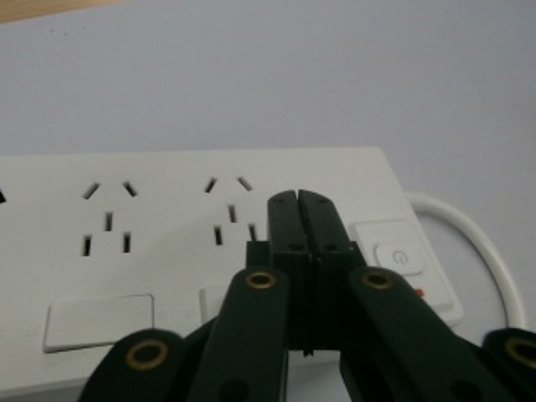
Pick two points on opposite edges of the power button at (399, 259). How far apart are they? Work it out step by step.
Physical size ≈ 1.7 cm
Edge pixels: (377, 259), (421, 259)
Apparent size = 421 − 377 = 44 px
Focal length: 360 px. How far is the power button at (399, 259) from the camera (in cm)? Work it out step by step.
Distance from the camera = focal length × physical size / apparent size = 360 × 1.7 / 44 = 13.9 cm
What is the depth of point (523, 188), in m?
0.21
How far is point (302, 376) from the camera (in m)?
0.12
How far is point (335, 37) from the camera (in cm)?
27.9
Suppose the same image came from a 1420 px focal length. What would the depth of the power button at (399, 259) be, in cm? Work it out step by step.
Distance from the camera = focal length × physical size / apparent size = 1420 × 1.7 / 44 = 54.9 cm
